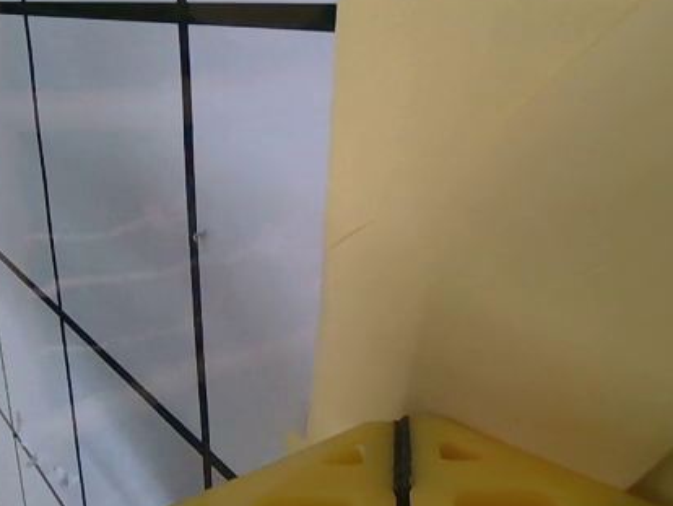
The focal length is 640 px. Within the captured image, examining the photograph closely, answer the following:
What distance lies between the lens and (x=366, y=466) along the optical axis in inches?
2.98

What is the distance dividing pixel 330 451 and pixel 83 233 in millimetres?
139

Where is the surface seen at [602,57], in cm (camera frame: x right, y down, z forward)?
(2.6, -1.9, 6.0)

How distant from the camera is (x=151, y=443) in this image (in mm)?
187

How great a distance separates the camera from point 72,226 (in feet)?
0.661

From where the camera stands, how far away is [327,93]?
96 millimetres

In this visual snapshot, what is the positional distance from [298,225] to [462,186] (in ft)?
0.126

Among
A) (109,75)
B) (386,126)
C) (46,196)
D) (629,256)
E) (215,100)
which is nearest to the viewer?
(629,256)

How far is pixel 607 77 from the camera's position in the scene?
0.197 feet

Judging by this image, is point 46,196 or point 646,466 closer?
point 646,466

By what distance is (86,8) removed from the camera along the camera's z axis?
16.0 centimetres

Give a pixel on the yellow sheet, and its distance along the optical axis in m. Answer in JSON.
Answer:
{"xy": [587, 147], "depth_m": 0.064}

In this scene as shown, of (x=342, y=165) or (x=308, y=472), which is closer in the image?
(x=308, y=472)

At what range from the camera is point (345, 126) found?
93 millimetres

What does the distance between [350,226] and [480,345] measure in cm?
2.7

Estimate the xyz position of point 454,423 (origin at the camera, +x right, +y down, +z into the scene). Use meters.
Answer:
(0.016, 0.023, 0.087)

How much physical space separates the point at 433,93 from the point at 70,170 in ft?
0.475

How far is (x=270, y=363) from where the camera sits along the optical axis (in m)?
0.126
